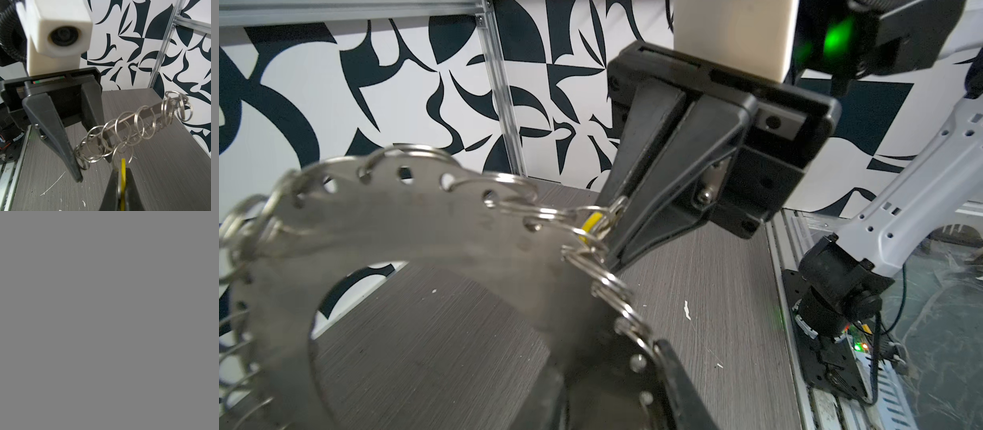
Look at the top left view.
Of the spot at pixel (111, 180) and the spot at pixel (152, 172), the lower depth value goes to the spot at pixel (111, 180).
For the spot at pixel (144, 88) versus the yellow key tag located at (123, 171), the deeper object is the spot at pixel (144, 88).
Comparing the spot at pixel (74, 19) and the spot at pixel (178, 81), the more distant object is the spot at pixel (178, 81).
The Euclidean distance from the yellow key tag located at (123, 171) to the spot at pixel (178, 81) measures 72.1 centimetres.
